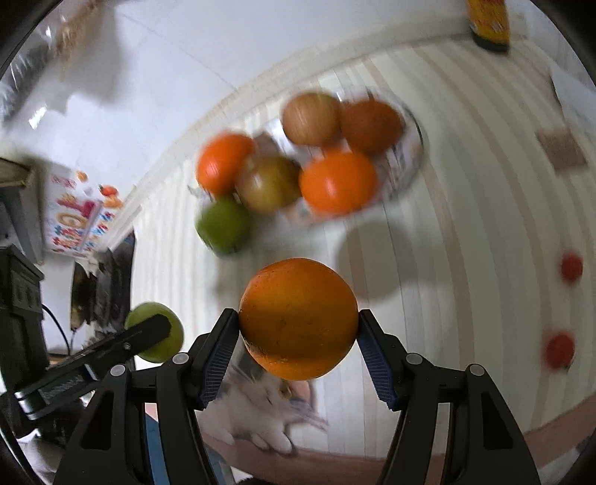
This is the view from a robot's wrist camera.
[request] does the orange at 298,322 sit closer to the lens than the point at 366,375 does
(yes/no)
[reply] Yes
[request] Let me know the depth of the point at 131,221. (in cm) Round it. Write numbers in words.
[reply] Fifty-four centimetres
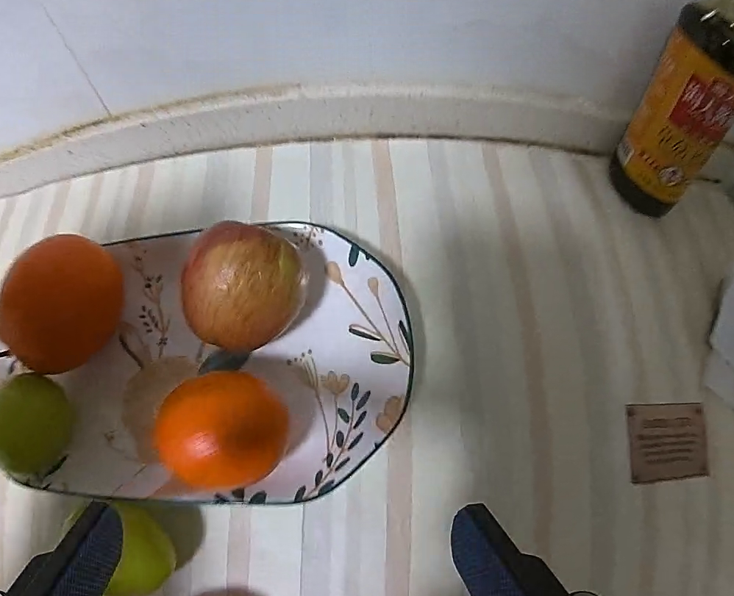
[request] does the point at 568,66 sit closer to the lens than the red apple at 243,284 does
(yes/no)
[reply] No
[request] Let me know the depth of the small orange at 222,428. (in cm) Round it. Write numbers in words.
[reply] Seventeen centimetres
